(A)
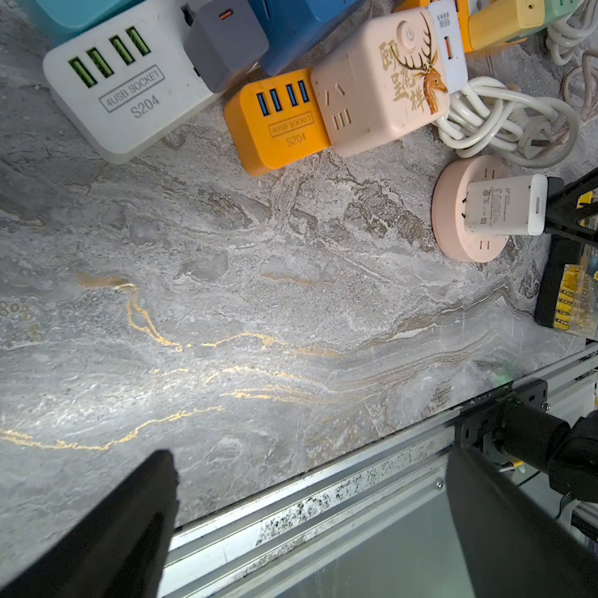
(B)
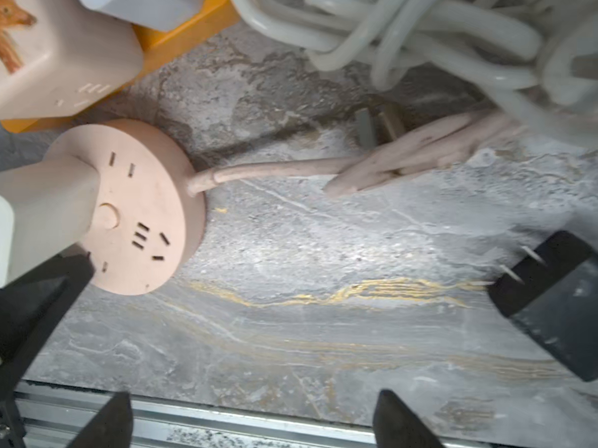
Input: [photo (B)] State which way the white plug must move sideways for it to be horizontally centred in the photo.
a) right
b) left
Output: a
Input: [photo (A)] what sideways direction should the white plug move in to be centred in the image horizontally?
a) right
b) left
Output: b
